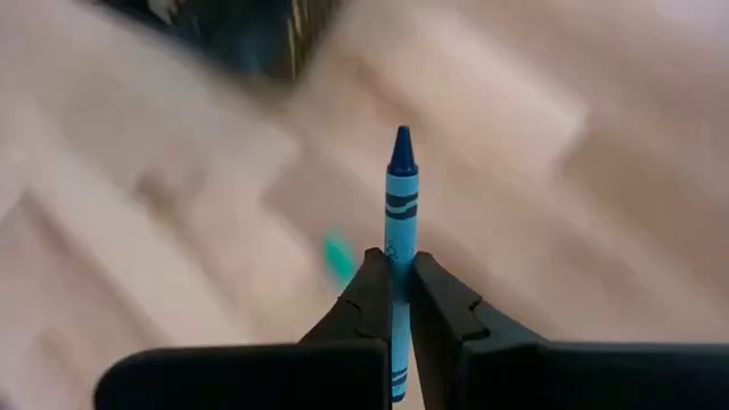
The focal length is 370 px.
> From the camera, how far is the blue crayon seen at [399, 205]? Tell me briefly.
About 0.092 meters.
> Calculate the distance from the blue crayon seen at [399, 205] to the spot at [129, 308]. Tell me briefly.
Approximately 0.185 meters.
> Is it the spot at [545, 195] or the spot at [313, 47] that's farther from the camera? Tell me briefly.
The spot at [313, 47] is farther.
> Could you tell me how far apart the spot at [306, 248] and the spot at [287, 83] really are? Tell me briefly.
They're about 0.088 meters apart.
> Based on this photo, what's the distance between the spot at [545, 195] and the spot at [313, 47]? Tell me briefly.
The distance is about 0.138 meters.
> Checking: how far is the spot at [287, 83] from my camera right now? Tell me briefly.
About 0.196 meters from the camera.
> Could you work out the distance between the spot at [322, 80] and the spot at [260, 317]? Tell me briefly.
Around 0.126 meters.
